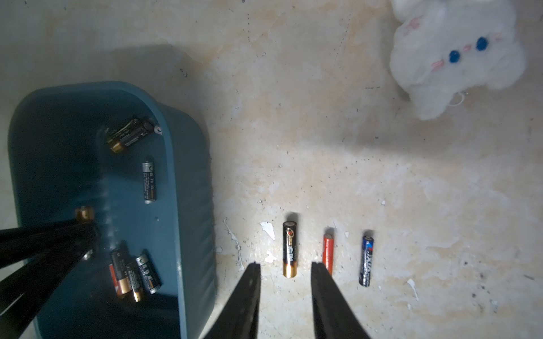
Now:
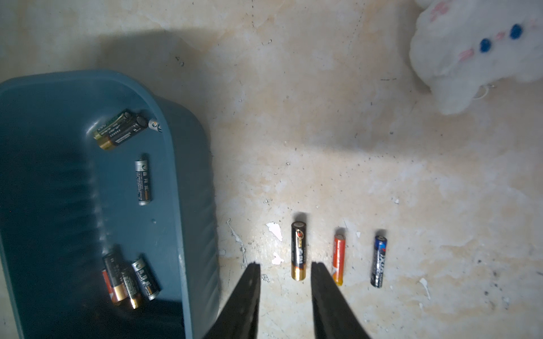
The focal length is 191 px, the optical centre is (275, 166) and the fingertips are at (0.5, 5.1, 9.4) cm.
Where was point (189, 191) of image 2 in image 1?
[187, 189]
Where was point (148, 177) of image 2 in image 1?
[153, 178]
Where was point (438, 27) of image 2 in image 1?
[411, 40]
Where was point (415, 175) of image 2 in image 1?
[400, 178]
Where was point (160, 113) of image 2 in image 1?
[163, 120]
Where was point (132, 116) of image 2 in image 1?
[140, 122]
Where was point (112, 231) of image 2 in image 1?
[119, 228]
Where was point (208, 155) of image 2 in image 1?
[207, 157]
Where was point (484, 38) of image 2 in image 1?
[452, 50]
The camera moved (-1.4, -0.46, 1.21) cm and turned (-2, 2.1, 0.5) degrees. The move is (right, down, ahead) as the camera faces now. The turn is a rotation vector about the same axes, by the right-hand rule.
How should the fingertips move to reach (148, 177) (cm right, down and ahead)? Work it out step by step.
In image 1: (153, 178)
Lens distortion: small
With the camera's turn undone = (153, 178) rotated by (2, -2.1, -0.5) degrees = (143, 173)
Shift in x = 143 - 148 = -5 px, too small to triangulate
Estimated depth ≈ 19.6 cm
Right of the camera ≈ -13.2 cm
Down from the camera ≈ 1.1 cm
Offset = (right, down, depth) - fingertips = (-13.2, 1.1, 19.6) - (0.5, 5.1, 9.4) = (-13.7, -4.0, 10.2) cm
Between the fingers? no
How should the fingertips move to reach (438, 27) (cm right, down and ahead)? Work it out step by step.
In image 1: (411, 40)
Lens distortion: small
With the camera's turn undone = (411, 40) rotated by (2, -2.1, -0.5) degrees = (403, 32)
Shift in x = 403 - 438 = -35 px
Pixels from centre = 403 - 275 = 128 px
Depth = (focal length × move right - pixels from centre × move ahead) / shift = (191 × (-1.4) - 128 × 1.21) / (-35) = (-267.4 - 154.88) / (-35) = -422.28 / (-35) = 12.1 cm
Right of the camera ≈ 10.4 cm
Down from the camera ≈ -8.3 cm
Offset = (right, down, depth) - fingertips = (10.4, -8.3, 12.1) - (0.5, 5.1, 9.4) = (9.9, -13.4, 2.7) cm
Between the fingers? no
